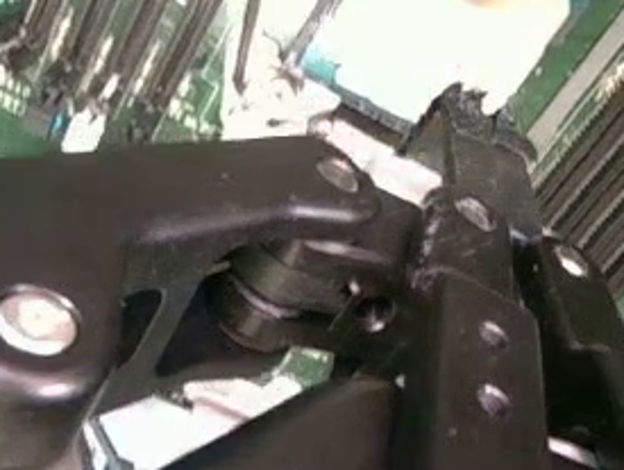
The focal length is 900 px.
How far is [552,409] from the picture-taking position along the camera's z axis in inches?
4.10

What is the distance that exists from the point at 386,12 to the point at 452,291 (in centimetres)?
10.9

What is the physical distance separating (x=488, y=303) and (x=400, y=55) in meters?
0.11

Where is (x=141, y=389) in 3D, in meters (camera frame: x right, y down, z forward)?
(-0.018, 0.017, 0.100)

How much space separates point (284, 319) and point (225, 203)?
0.02 meters

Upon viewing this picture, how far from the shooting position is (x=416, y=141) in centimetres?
15.9

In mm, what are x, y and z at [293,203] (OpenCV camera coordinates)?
(-2, -4, 104)

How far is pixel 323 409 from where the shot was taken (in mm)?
81

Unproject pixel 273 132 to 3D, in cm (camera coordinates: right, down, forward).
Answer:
(-0.9, -2.4, 21.1)

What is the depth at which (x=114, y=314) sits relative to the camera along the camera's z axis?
0.253ft

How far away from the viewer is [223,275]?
0.362 feet

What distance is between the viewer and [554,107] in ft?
0.68

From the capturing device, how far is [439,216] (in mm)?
118

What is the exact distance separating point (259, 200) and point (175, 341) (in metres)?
0.02

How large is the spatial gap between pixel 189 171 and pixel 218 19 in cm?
11.2

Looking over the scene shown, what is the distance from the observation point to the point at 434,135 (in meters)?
0.15

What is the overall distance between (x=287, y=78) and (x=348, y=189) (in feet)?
0.32

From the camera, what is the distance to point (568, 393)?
0.332ft
